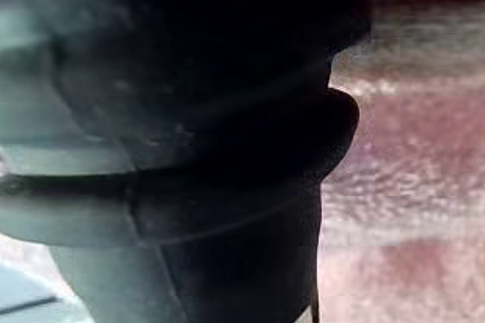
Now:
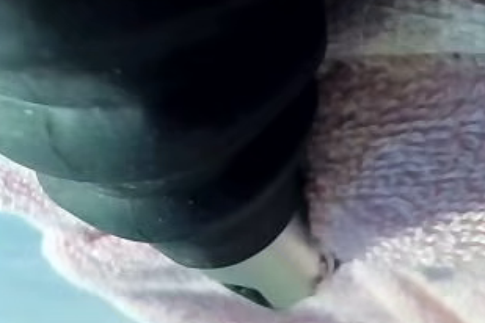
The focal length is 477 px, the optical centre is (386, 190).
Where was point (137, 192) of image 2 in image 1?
moved
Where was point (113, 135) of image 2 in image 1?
moved
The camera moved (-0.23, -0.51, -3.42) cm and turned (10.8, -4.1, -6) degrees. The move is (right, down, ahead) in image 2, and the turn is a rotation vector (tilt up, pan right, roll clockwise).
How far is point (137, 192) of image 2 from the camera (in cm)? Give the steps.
In image 1: it moved, so can't triangulate
Estimated depth ≈ 6.1 cm
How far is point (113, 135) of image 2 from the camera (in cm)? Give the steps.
In image 1: it moved, so can't triangulate
Estimated depth ≈ 5.9 cm
